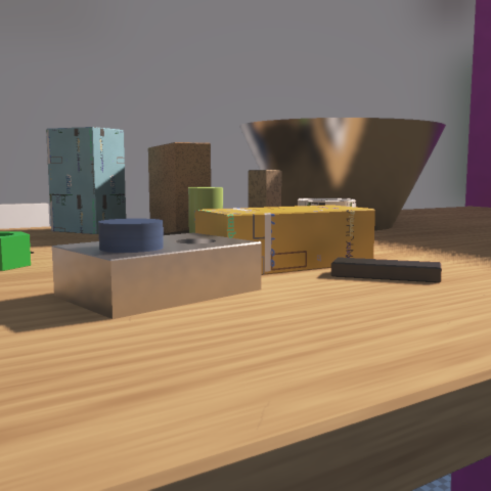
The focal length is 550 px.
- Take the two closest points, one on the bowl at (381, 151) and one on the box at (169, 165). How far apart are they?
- 0.062 m
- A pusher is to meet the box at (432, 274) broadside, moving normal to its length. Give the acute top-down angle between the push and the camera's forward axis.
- 19°
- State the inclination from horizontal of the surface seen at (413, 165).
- 64°
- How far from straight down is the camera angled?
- 82°
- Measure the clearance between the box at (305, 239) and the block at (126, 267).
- 0.006 m
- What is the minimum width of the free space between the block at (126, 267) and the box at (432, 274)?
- 0.054 m
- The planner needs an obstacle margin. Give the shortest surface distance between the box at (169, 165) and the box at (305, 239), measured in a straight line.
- 0.132 m
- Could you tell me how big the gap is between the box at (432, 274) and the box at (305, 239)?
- 0.010 m
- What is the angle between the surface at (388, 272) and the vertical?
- 0°
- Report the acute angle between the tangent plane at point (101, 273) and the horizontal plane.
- 90°
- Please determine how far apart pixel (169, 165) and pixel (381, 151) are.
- 0.200 m
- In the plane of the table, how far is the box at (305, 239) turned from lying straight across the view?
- 28°
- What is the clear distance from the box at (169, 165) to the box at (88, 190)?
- 0.030 m
